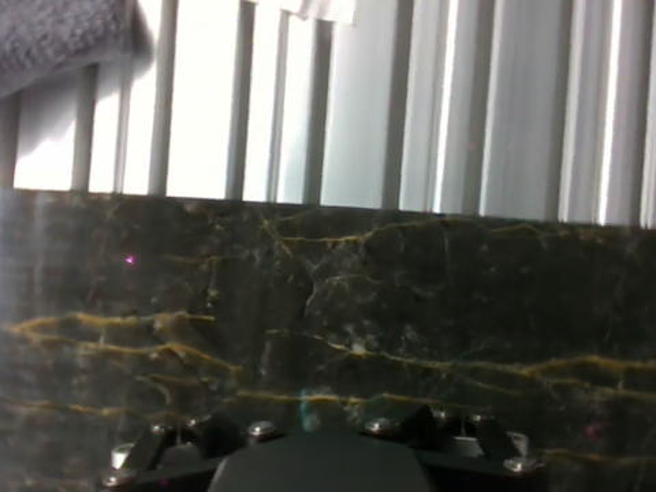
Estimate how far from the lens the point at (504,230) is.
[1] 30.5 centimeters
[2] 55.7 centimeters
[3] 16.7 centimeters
[1] 30.5 centimeters
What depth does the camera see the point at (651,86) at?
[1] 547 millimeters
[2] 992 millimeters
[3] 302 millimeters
[3] 302 millimeters
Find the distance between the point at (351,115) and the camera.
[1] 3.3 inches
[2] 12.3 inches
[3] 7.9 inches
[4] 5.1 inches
[2] 12.3 inches
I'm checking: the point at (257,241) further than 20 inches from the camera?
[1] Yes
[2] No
[2] No
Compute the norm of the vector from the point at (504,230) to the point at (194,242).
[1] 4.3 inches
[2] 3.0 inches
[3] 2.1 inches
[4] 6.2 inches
[4] 6.2 inches
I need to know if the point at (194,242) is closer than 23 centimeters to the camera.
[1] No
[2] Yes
[1] No
